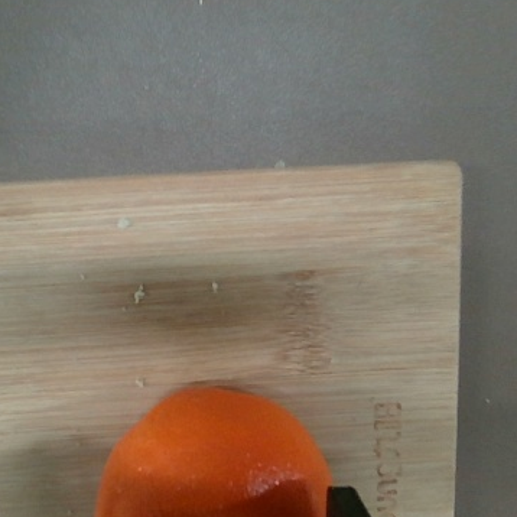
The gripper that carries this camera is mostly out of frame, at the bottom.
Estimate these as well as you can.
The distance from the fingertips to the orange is 21 millimetres.
